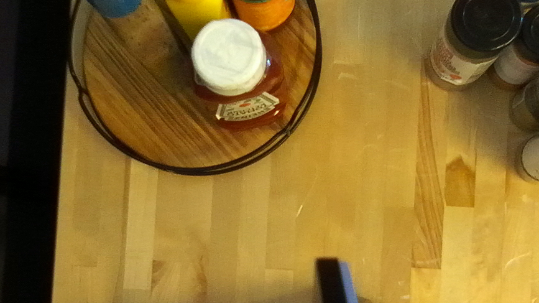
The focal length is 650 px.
The true width of the white lid at pixel 228,45 is 5.4 centimetres.
From the lens, the white lid at pixel 228,45 is about 47.2 centimetres away.
